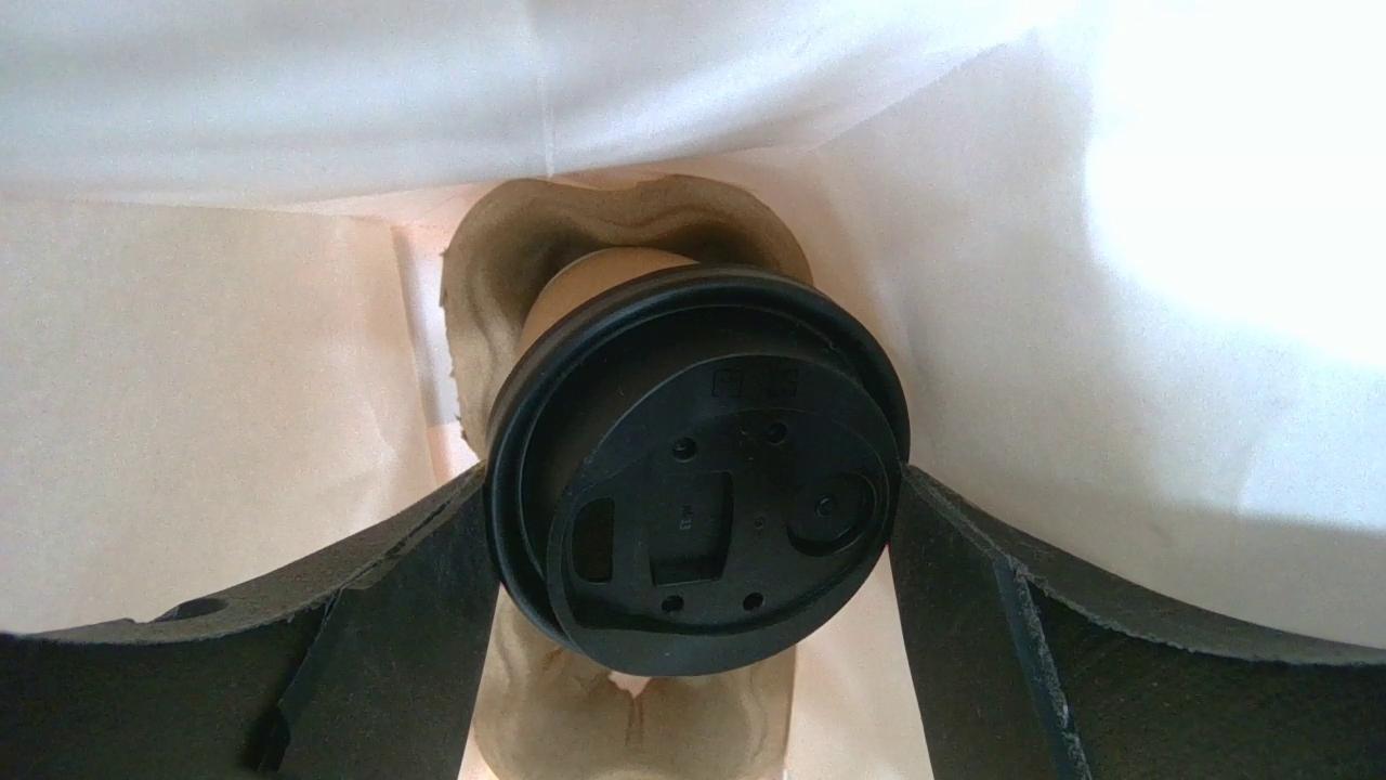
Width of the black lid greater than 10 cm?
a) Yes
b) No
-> b
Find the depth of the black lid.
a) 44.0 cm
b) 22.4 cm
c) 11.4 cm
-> c
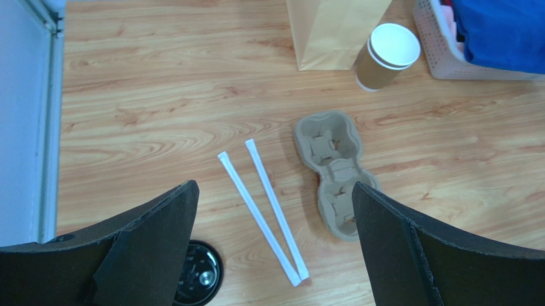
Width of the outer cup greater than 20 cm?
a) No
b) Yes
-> a
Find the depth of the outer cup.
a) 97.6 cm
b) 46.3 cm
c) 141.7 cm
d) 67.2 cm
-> b
